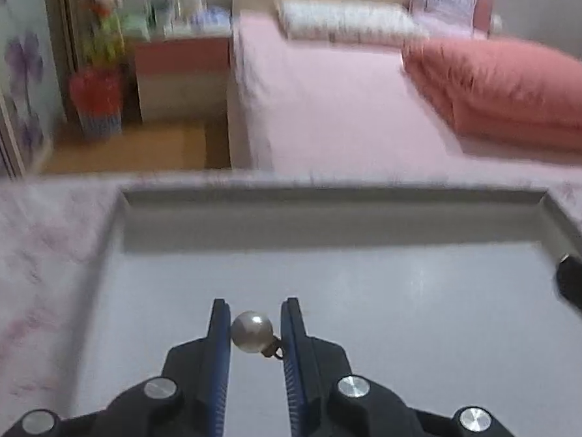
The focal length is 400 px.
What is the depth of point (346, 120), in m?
1.059
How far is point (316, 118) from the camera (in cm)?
106.2
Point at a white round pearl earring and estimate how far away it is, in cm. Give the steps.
Pixel: (253, 331)
Edge pixels: (251, 353), (258, 312)
Size in the image = sqrt((258 - 251)^2 + (353 - 312)^2) = 42 px
Real size: about 1.4 cm
Distance = focal length * real size / size in the image = 400 * 1.4 / 42 = 13.3 cm
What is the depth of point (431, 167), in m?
0.917
